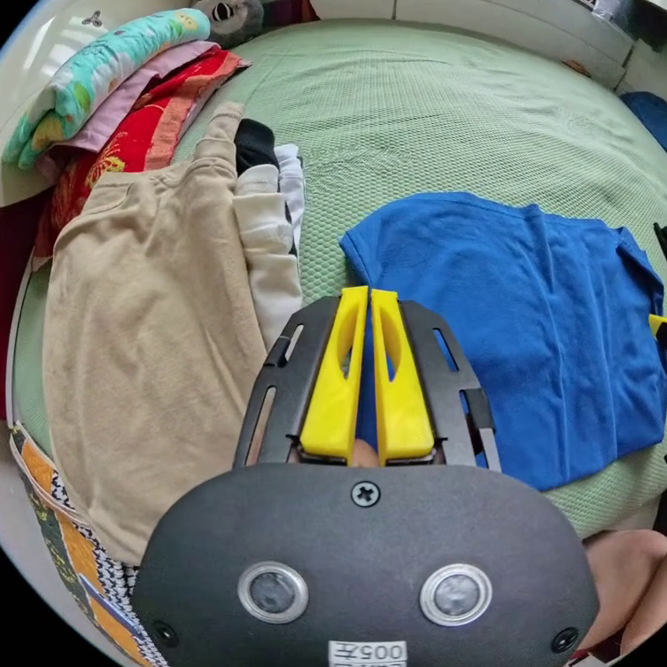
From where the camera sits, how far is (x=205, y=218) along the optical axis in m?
0.128

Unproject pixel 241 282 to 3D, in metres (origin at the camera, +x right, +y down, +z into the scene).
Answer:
(-0.052, -0.028, 0.133)

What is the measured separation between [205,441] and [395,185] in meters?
0.294

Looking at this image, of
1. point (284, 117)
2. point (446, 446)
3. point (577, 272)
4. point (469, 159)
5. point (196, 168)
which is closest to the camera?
point (446, 446)

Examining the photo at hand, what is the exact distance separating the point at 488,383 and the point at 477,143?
1.036 feet

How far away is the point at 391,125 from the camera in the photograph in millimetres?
260

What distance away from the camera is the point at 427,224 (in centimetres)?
21.7

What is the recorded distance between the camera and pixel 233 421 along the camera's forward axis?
0.142m

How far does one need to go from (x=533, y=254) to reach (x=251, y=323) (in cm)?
27.5

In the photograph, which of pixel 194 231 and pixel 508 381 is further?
pixel 508 381

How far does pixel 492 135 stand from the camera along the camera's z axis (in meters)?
0.239

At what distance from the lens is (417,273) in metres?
0.217

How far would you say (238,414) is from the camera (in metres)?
0.141

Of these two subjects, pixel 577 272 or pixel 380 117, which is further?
pixel 380 117

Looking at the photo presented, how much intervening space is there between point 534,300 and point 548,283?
0.102 feet

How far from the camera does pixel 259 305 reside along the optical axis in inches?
5.49

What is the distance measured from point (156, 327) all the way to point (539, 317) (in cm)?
32.5

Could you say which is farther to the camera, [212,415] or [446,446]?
[212,415]

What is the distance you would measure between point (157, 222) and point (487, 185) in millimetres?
342

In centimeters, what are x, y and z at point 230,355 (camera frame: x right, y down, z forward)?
(-6.0, 1.3, 13.9)

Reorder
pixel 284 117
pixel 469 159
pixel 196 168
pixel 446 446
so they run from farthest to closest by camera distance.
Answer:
pixel 284 117
pixel 469 159
pixel 196 168
pixel 446 446

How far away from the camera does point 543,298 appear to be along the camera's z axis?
18.8 centimetres

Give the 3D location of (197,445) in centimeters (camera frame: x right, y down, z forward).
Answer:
(-9.2, 7.5, 14.7)
